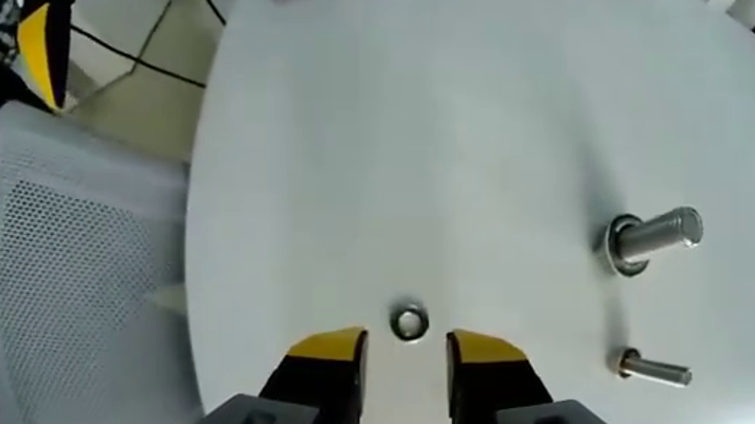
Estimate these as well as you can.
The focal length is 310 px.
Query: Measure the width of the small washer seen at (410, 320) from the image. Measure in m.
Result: ~0.018m
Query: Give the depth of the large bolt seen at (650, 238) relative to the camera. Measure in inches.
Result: ~4.0in
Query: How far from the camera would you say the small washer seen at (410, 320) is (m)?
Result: ~0.142m
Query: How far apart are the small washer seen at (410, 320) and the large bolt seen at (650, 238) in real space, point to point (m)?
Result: ~0.123m
